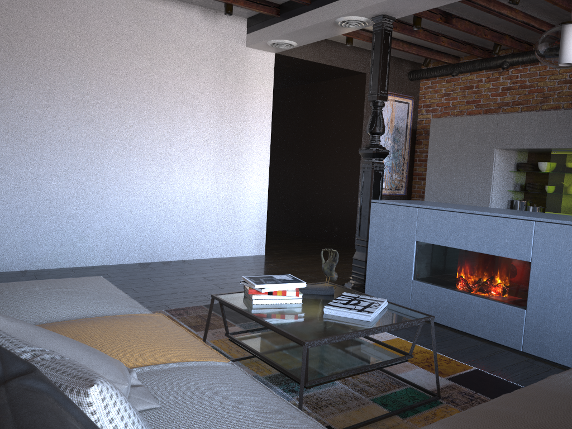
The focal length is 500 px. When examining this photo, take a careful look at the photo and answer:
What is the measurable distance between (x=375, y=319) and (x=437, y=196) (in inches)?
175

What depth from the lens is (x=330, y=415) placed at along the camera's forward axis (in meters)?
2.12

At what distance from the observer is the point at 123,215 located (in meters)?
5.02

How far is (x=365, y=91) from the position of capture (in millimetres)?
6761

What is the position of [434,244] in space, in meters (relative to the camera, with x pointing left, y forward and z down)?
(-1.07, 3.58, 0.20)

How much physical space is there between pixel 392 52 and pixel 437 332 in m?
4.57

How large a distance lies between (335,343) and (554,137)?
3.94 metres

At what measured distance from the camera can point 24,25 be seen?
434cm

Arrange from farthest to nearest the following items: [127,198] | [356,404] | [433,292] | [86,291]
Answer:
[127,198]
[433,292]
[86,291]
[356,404]

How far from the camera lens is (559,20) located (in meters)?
5.11

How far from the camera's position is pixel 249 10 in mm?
5326

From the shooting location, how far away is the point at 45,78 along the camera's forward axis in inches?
177

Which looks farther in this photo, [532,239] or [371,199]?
[371,199]

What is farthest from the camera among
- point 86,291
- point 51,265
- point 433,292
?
point 51,265

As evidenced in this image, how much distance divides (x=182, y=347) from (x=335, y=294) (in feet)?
3.41

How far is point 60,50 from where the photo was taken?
453 cm

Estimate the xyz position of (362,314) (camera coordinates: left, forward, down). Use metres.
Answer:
(-0.34, 2.17, 0.42)

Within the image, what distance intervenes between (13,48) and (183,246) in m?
2.45

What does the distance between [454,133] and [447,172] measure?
0.48 meters

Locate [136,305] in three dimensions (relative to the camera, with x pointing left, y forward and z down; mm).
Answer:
(720, 2387, 425)

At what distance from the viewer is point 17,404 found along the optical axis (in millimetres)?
631

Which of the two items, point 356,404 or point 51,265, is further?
point 51,265

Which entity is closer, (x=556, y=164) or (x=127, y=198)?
(x=127, y=198)
